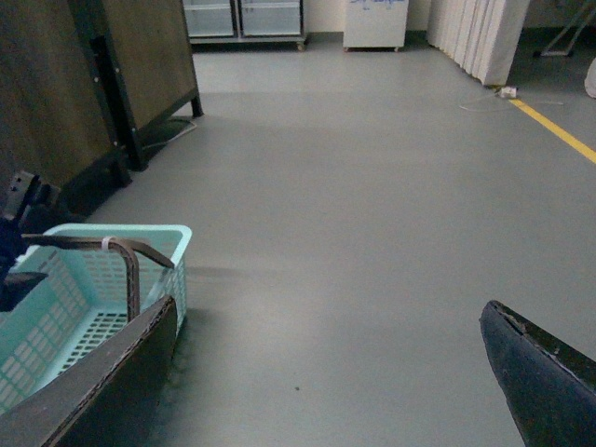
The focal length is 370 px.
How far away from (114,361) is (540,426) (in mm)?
90

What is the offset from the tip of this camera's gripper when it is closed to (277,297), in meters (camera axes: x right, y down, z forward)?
(-0.056, 0.136, 0.745)

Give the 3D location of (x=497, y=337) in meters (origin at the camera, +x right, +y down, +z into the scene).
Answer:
(0.050, 0.027, 0.092)

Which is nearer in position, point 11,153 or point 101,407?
point 101,407

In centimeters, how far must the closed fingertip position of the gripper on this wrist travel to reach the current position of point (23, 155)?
105.2

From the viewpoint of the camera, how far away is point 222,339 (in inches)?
29.75

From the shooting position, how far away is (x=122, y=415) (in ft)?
0.244

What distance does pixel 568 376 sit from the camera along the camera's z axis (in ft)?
0.234

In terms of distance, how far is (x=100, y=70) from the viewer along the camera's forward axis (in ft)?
3.829

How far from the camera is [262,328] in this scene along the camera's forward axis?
0.775 metres

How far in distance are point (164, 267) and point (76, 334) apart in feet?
0.922

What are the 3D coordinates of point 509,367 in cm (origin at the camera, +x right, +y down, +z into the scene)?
(5.0, 3.3, 8.7)

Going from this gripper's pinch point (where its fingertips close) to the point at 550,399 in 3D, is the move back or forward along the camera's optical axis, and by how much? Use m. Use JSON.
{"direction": "back", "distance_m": 0.025}

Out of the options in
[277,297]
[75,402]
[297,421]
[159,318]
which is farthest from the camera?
[277,297]

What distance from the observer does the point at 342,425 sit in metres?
0.594

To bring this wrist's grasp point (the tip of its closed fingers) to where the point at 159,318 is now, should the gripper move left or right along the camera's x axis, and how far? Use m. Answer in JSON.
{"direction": "left", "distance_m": 0.041}

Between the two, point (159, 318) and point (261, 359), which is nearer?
point (159, 318)

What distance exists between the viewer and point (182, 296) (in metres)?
0.696

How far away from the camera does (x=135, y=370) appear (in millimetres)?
78

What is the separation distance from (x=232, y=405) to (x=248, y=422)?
0.142 feet

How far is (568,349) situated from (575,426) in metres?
0.015

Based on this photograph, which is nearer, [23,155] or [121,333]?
[121,333]

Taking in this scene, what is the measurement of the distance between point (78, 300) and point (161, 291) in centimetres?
28.1

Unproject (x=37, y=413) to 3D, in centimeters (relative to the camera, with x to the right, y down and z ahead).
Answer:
(-4.3, 3.1, 6.1)

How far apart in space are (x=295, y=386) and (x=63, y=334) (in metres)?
0.459

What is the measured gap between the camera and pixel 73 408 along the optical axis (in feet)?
0.204

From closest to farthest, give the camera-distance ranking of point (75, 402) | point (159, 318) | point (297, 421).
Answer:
point (75, 402)
point (159, 318)
point (297, 421)
